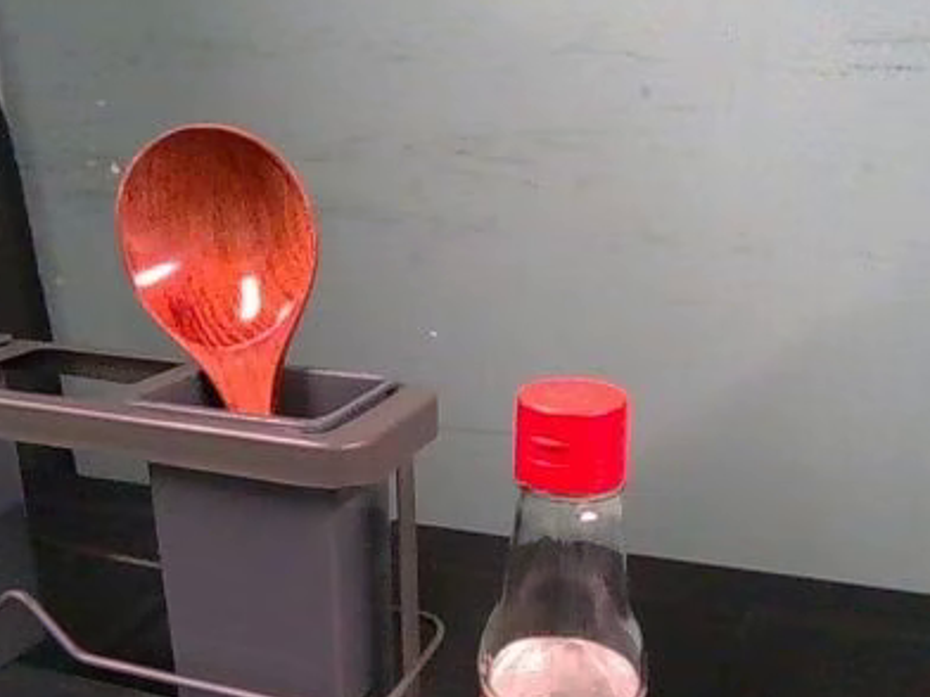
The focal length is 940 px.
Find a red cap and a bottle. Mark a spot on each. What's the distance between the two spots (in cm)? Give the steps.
Red cap: at (572, 420), depth ≈ 22.3 cm
Bottle: at (561, 646), depth ≈ 24.3 cm
Difference across the image ≈ 5.9 cm
Depth difference = 24.3 - 22.3 = 2.0 cm
Straight-line distance = sqrt(difference across the image^2 + depth difference^2) = sqrt(5.9^2 + 2.0^2) = 6.2 cm
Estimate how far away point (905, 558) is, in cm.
79.0
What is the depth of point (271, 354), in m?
0.28
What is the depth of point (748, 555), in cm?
83.1
